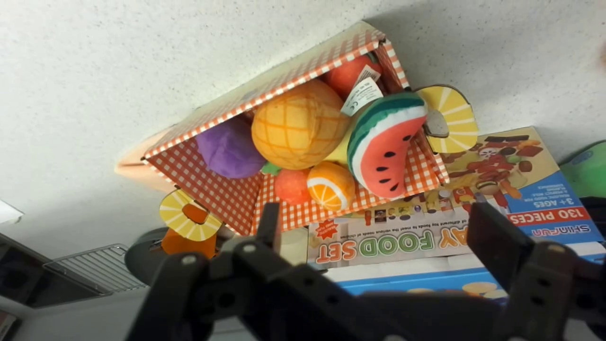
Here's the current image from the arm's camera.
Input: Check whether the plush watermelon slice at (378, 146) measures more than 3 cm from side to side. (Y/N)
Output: Y
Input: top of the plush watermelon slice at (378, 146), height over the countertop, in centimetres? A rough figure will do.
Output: 13 cm
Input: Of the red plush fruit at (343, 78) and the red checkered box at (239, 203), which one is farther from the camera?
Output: The red checkered box
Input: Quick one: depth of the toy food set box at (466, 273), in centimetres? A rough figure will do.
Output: 33 cm
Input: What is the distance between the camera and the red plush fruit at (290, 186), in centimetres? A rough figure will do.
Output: 40 cm
